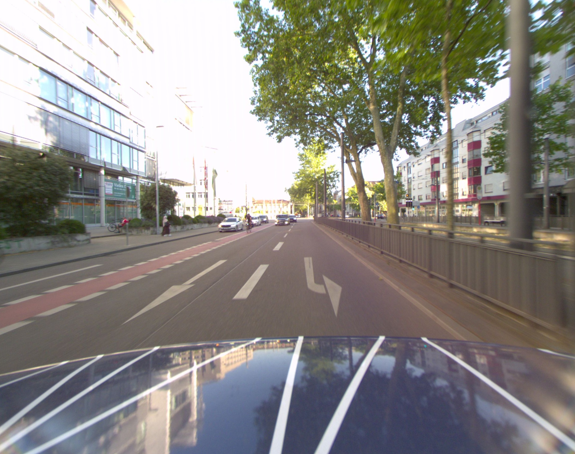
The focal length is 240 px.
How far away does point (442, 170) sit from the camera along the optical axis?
44.8 metres

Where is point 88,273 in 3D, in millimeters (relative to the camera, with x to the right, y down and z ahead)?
(-6460, 1485, 8348)

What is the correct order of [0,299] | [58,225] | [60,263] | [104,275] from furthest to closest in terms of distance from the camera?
[58,225], [60,263], [104,275], [0,299]

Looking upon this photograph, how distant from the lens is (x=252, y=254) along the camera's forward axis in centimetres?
1041

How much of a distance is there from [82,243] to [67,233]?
2.93ft

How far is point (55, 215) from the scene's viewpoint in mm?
11775

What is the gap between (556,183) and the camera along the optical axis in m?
24.3

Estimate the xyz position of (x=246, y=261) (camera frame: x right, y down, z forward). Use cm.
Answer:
(-147, 124, 900)

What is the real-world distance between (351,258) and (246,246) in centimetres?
640

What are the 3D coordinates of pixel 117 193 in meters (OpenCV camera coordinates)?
(-18.71, -3.76, 27.78)

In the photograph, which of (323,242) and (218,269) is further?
(323,242)

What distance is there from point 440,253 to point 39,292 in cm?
903

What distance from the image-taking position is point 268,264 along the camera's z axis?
26.9ft

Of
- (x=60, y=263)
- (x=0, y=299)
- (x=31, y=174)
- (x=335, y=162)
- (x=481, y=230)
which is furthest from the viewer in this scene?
(x=335, y=162)

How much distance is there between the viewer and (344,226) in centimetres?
1346

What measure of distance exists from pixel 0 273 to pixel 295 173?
3885 centimetres

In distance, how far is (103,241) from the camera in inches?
642

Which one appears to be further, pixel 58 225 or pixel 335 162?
pixel 335 162

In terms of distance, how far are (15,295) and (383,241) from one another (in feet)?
30.8

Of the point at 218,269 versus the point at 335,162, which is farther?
the point at 335,162

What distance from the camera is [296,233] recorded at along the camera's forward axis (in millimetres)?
19786

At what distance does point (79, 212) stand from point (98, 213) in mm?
2173

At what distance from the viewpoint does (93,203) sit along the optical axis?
1085 inches
